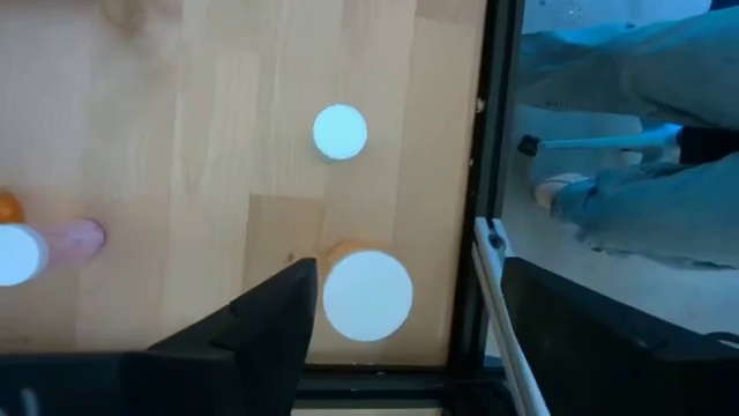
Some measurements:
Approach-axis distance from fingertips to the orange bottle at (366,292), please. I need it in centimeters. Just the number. 6.2
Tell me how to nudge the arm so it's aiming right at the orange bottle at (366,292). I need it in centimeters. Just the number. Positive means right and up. -1.3, -4.4
